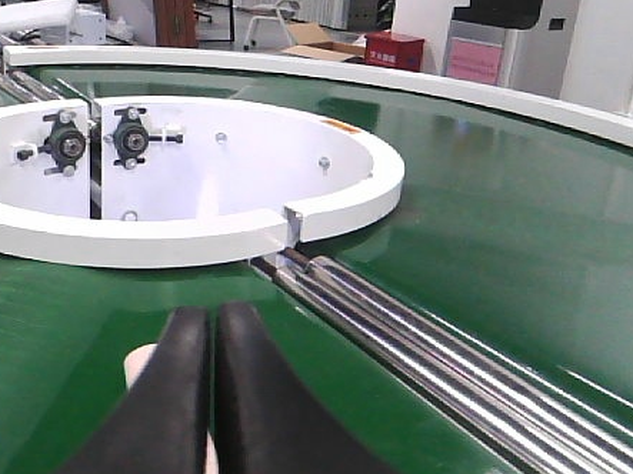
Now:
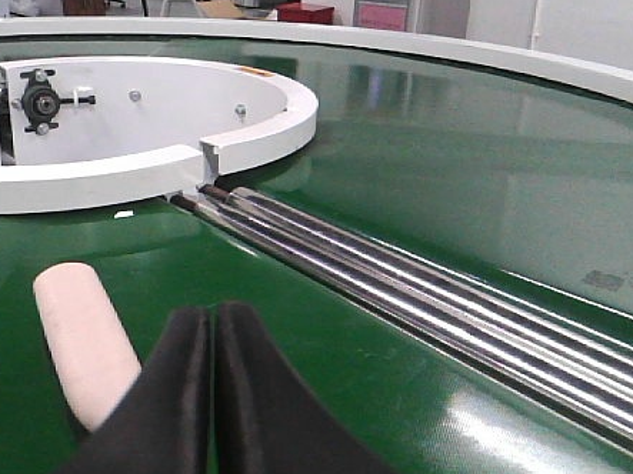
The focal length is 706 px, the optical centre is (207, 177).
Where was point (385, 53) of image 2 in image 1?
[474, 107]
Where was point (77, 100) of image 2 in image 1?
[165, 138]
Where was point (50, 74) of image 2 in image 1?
[142, 112]
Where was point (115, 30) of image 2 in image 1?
[204, 63]
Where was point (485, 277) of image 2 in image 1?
[564, 385]
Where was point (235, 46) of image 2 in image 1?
[322, 88]
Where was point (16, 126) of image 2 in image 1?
[106, 158]
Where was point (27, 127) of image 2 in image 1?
[116, 161]
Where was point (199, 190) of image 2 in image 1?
[279, 253]
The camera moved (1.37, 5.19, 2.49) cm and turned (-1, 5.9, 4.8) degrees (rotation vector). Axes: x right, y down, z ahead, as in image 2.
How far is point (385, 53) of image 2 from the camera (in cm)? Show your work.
Match in image 1: (474, 107)
Lens distortion: small
Without the rotation = (474, 107) rotated by (1, -5.9, -4.8) degrees = (387, 79)
Shift in y = 79 - 53 = 26 px
Pixels from centre = 79 - 177 = -98 px
Depth = (focal length * move down - pixels from centre * move ahead) / shift = (706 * 5.19 - (-98) * 2.49) / 26 = (3664.14 - (-244.02)) / 26 = 3908.16 / 26 = 150.3 cm
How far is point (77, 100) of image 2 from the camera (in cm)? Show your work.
Match in image 1: (165, 138)
Lens distortion: small
Without the rotation = (165, 138) rotated by (1, -5.9, -4.8) degrees = (88, 132)
Shift in y = 132 - 100 = 32 px
Pixels from centre = 132 - 177 = -45 px
Depth = (focal length * move down - pixels from centre * move ahead) / shift = (706 * 5.19 - (-45) * 2.49) / 32 = (3664.14 - (-112.05)) / 32 = 3776.19 / 32 = 118.0 cm
